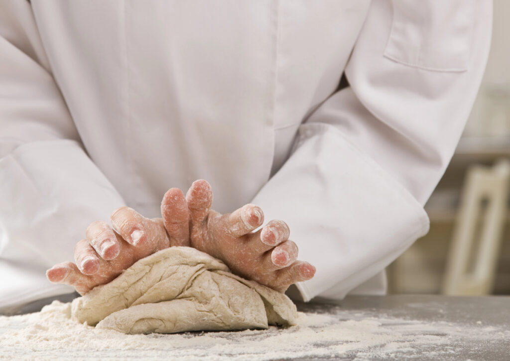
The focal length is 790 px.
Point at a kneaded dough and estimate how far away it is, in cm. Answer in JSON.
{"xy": [182, 297], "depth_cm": 90.5}
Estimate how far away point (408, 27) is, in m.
1.113
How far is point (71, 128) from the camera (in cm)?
111.3
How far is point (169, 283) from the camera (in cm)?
89.4
